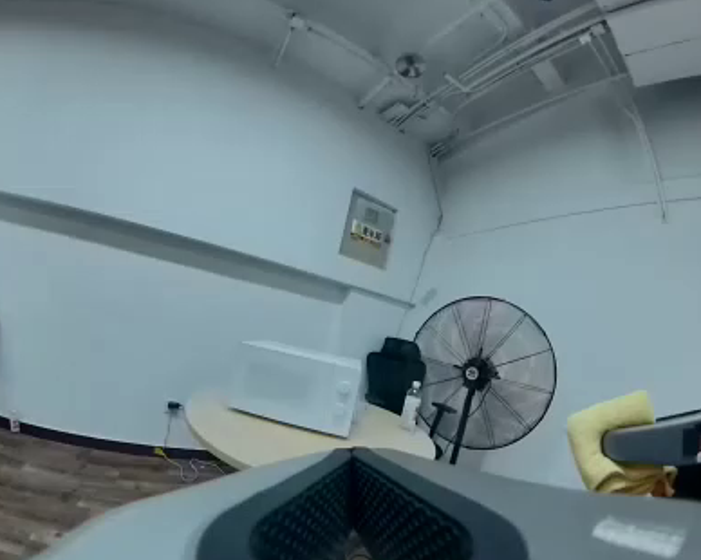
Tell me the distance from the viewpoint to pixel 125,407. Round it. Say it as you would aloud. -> One hundred thirty centimetres
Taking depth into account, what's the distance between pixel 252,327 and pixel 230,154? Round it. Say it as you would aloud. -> One hundred seventeen centimetres
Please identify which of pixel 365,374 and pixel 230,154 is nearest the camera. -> Pixel 230,154
